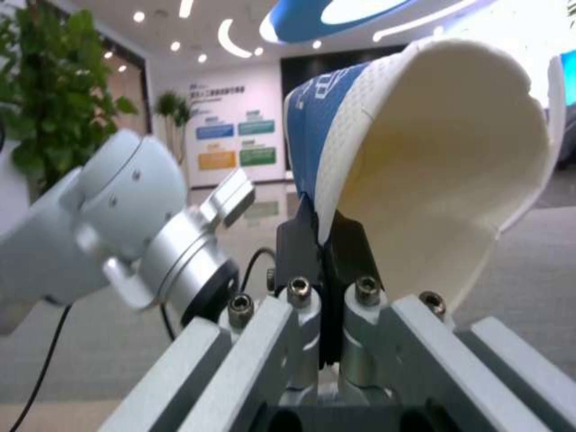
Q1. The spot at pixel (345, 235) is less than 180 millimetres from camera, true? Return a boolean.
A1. True

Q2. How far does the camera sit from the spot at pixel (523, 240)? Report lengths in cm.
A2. 180.9 centimetres.

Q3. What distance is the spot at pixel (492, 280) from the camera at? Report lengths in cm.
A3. 141.2 centimetres.

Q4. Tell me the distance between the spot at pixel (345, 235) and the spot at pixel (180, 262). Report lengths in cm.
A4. 20.4 centimetres.

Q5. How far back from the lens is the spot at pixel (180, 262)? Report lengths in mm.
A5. 273 millimetres.

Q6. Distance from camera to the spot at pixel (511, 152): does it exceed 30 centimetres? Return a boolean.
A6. False

